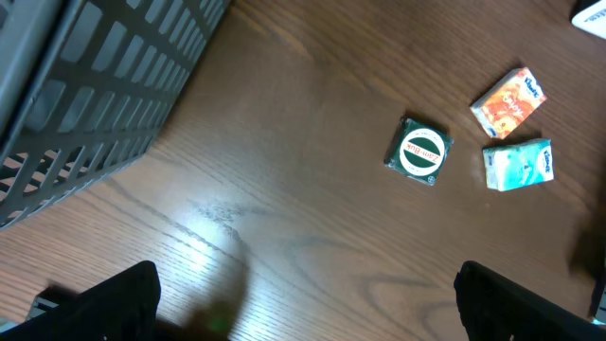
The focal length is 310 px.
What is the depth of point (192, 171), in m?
0.369
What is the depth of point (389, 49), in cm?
37.0
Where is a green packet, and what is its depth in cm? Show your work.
Location: (518, 164)
Edge pixels: (515, 145), (523, 186)
Span in the image = sqrt((523 - 515)^2 + (186 - 145)^2) = 42 px
Real span ≈ 5.2 cm
Distance from the camera = focal length * real span / span in the image = 310 * 5.2 / 42 = 38.4 cm
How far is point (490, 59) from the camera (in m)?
0.382
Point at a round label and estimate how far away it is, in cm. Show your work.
Location: (421, 147)
Edge pixels: (422, 128), (422, 175)
Span in the image = 175 - 128 = 47 px
Real span ≈ 5.6 cm
Distance from the camera = focal length * real span / span in the image = 310 * 5.6 / 47 = 36.9 cm
